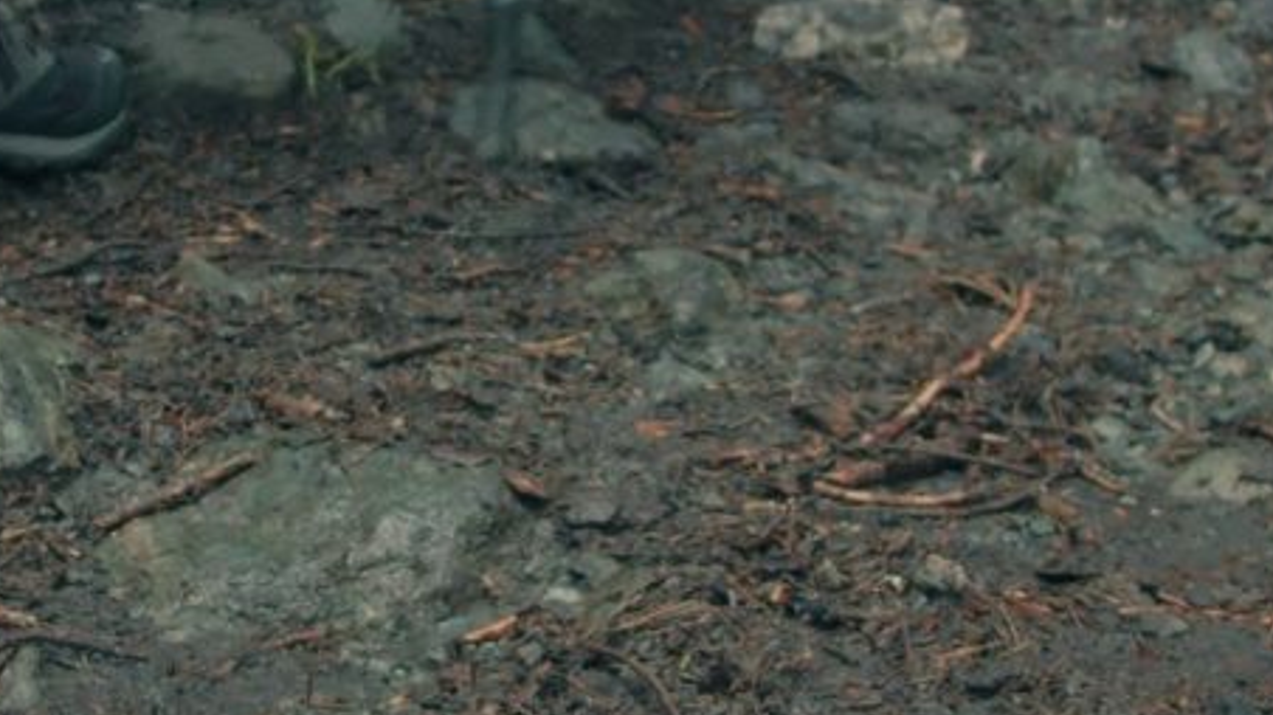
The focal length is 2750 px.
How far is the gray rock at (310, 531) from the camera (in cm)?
263.1
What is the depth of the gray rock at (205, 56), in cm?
343.6
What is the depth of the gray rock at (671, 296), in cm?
306.8
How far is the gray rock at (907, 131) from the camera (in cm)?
353.1
